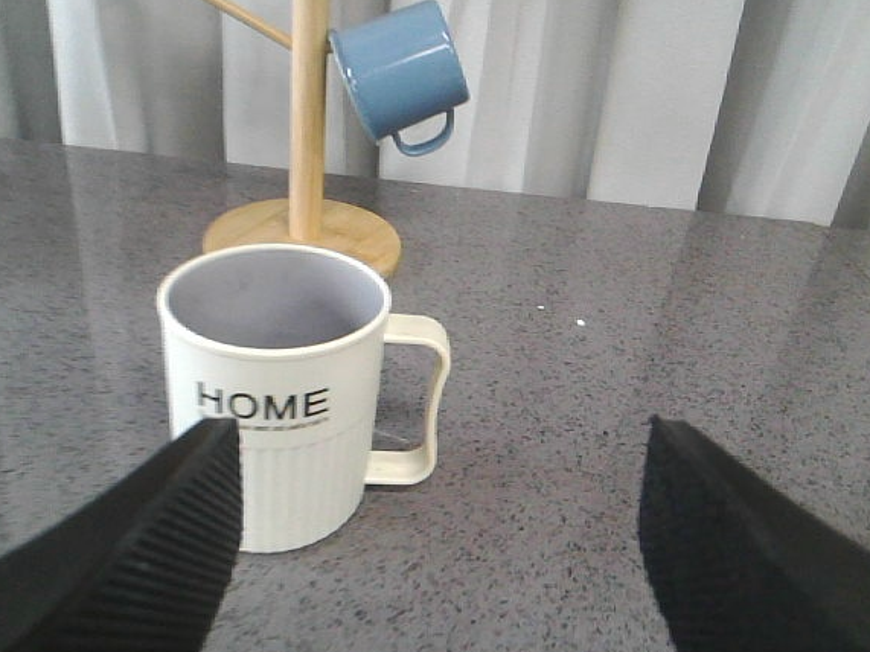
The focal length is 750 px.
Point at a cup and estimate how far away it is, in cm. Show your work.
Location: (275, 328)
Opposite edges: (294, 246), (326, 535)
Apparent size = sqrt((326 - 294)**2 + (535 - 246)**2) = 291 px
Actual size ~ 11.8 cm
Distance from the camera = focal length * actual size / apparent size = 750 * 11.8 / 291 = 30.4 cm
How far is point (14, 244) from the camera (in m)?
0.488
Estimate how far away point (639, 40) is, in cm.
58.9
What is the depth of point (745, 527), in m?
0.084
